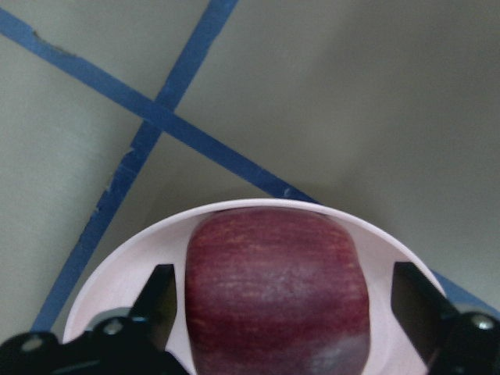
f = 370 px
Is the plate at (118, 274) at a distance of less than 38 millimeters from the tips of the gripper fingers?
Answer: no
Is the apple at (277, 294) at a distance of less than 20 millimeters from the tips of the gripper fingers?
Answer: no
